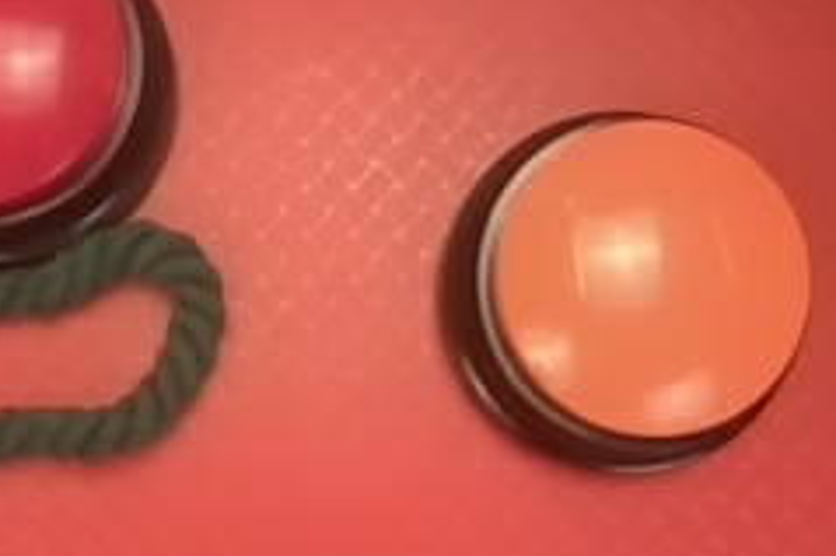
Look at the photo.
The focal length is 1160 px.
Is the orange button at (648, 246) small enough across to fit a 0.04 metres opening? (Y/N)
N.
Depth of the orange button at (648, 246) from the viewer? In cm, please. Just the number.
25.3
